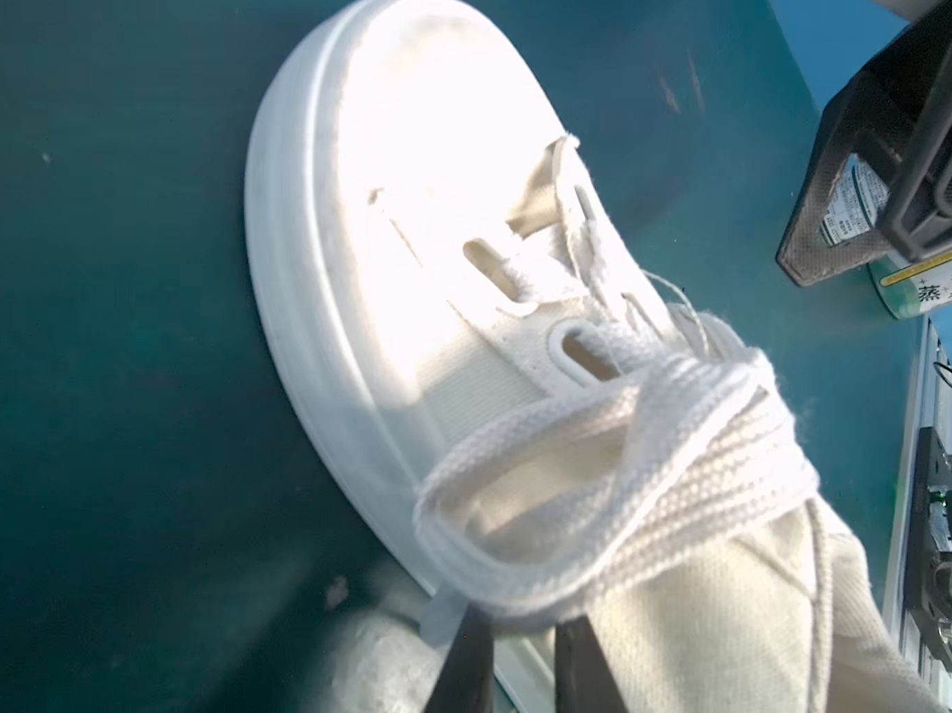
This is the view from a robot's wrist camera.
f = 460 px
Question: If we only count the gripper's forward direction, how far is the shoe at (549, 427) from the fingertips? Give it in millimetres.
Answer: 5 mm

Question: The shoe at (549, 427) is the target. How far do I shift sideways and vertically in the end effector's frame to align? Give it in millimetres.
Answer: right 5 mm, up 37 mm

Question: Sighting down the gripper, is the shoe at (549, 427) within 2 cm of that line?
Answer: no

